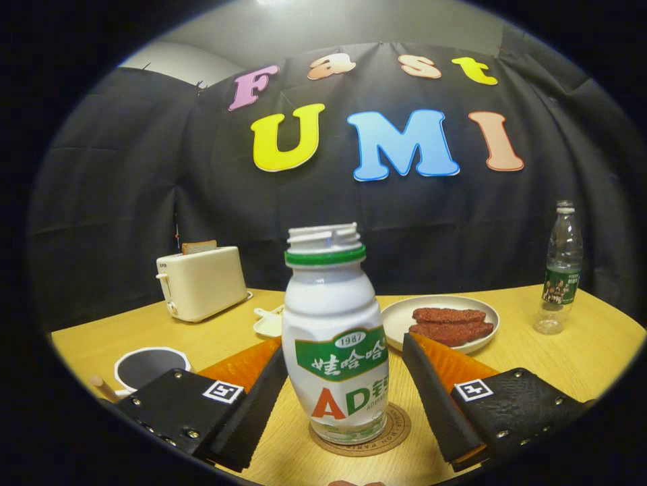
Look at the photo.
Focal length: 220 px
Is the white bottle at (335, 337) further back in the scene than the cream toaster at (200, 282)? Yes or no? Answer: no
Tell me: the plate at (400, 317) or pixel (226, 160), which is nearer the camera? Answer: the plate at (400, 317)
How far away from the viewer does the small white dish at (269, 322) sit? Answer: about 38.8cm
Depth of pixel (315, 371) from the viewer? Answer: about 9.1cm
What's the depth of pixel (355, 122) in this frame? Answer: about 65.7cm
